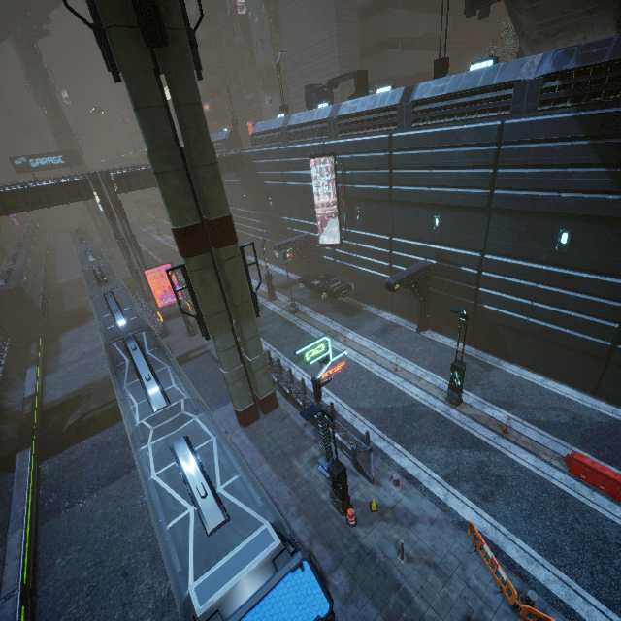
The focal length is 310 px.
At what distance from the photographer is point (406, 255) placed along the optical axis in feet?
66.1

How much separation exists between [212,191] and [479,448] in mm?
14896

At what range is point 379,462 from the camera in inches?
522

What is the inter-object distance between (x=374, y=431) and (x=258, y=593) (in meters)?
9.41

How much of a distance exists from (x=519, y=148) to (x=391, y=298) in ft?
38.8

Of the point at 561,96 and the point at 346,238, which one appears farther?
the point at 346,238

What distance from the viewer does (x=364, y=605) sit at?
9.34m

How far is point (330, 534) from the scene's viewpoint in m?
11.1

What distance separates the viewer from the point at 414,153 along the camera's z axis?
17.0 m

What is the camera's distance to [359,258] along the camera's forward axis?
935 inches

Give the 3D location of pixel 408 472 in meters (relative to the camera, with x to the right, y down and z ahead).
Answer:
(4.00, 6.63, 12.73)

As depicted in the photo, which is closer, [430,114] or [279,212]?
[430,114]

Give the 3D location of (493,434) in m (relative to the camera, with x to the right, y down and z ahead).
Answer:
(8.10, 5.48, 13.76)

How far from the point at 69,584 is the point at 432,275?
22153mm

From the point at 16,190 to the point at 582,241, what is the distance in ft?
113

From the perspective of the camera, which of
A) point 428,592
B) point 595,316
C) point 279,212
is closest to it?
point 428,592

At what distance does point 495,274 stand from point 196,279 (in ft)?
48.1

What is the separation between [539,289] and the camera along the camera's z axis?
14.7m

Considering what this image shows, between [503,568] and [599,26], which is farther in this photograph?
[599,26]

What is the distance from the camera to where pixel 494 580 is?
31.0 feet

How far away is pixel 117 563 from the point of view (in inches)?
479

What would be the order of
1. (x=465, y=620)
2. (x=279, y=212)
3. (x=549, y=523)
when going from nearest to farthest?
(x=465, y=620) → (x=549, y=523) → (x=279, y=212)

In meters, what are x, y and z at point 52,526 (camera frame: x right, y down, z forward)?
(-11.41, 9.56, 13.75)
